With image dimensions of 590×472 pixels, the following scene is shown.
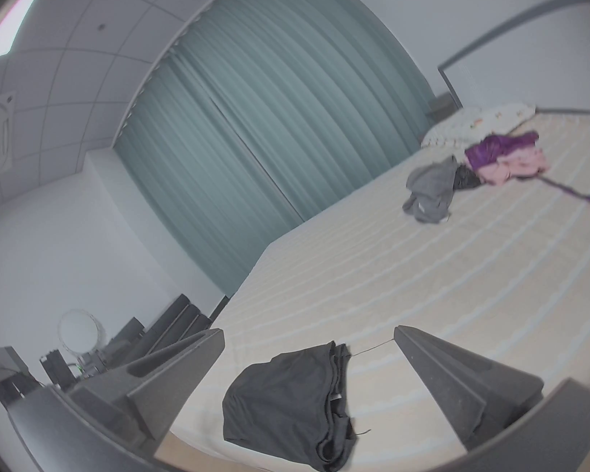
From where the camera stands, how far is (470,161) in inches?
17.10

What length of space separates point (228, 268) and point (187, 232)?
71.8cm

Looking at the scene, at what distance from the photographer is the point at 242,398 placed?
1.143 feet

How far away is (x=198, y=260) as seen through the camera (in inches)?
96.02

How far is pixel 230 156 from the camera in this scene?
1.744m

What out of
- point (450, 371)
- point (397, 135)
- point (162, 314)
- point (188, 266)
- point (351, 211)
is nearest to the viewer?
point (450, 371)

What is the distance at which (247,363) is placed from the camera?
19.15 inches

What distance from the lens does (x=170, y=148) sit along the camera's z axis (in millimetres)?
1834

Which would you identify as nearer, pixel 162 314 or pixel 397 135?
pixel 397 135

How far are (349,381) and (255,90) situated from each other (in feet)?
6.590

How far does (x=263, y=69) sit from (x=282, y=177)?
102.8 cm

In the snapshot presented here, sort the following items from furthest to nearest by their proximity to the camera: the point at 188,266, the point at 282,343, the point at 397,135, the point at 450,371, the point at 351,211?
the point at 188,266, the point at 397,135, the point at 351,211, the point at 282,343, the point at 450,371

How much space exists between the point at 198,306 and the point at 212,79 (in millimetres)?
2581

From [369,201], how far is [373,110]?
0.972 m

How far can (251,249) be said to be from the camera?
2.158 m

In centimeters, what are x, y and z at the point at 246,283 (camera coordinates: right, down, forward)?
(-31.7, 30.7, 118.6)

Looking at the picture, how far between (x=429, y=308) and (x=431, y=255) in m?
0.151

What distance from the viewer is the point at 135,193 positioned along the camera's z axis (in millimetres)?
2098

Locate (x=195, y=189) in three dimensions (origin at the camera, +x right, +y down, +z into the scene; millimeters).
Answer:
(-1145, -532, 1984)

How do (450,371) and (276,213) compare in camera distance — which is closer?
(450,371)

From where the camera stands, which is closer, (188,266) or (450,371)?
(450,371)

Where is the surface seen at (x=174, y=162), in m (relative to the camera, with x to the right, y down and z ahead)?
(-1.414, -0.848, 1.900)

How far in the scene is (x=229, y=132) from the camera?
5.391 ft
